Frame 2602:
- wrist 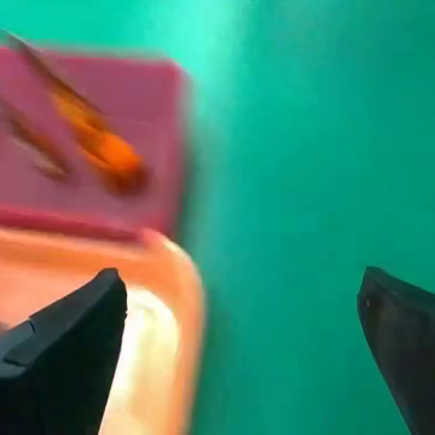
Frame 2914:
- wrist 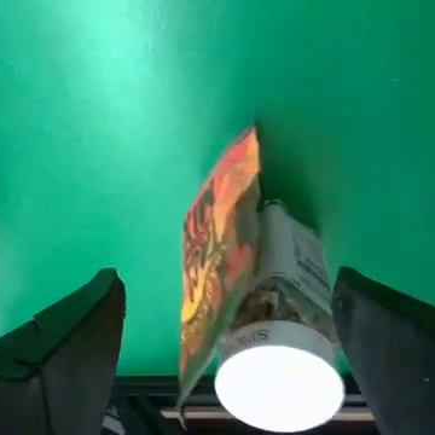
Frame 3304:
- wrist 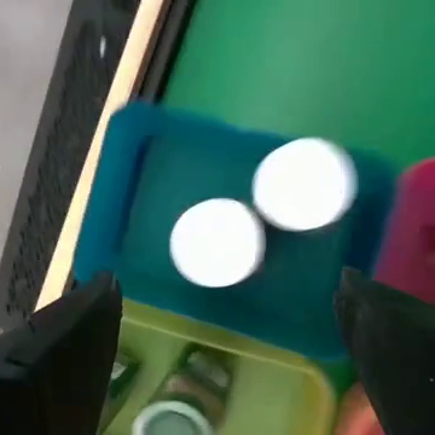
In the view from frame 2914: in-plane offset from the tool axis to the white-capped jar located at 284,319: 2.2 cm right and 2.3 cm down
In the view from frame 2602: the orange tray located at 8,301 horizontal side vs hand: left
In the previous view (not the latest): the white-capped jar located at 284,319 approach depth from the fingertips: 1.9 cm
